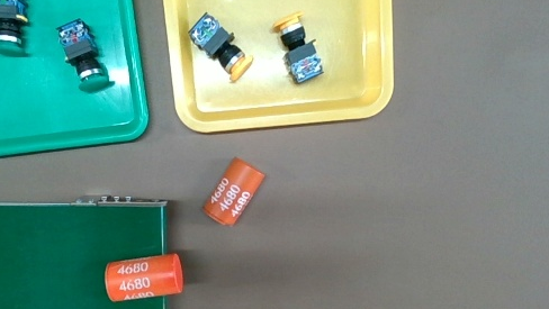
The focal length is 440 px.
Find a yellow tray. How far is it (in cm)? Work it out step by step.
Pixel: (271, 105)
Edge pixels: (168, 35), (391, 30)
Apparent size = √((391 − 168)² + (35 − 30)²) = 223 px
Actual size ≈ 26.6 cm
Depth = focal length × actual size ÷ apparent size = 440 × 26.6 ÷ 223 = 52.5 cm
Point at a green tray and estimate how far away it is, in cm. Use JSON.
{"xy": [35, 133], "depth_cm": 57.0}
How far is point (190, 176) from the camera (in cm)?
57.2
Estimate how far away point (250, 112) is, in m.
0.55
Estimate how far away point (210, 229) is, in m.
0.58
